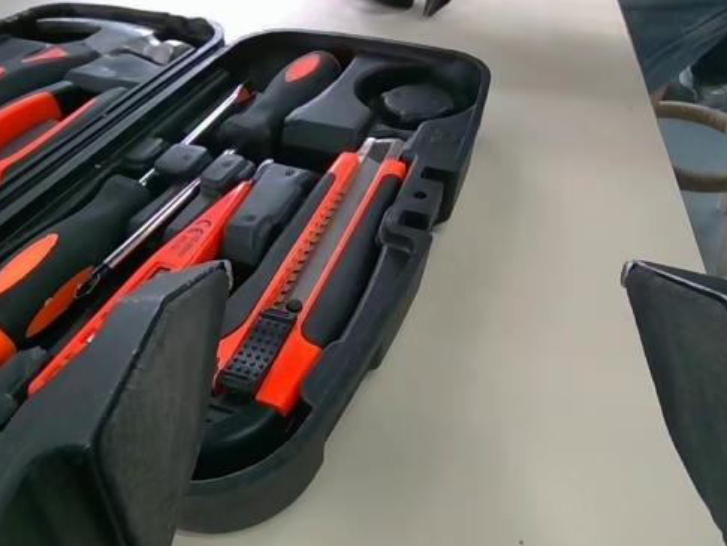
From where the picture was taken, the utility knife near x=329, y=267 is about 0.189 m away.
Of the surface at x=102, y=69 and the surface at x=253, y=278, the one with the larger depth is the surface at x=102, y=69.
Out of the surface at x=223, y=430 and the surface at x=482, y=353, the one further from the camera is the surface at x=482, y=353.
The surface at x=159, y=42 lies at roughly 0.309 m from the camera.
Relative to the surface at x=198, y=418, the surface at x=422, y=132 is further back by 0.148 m.
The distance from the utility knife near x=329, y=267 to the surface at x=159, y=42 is 0.195 m.
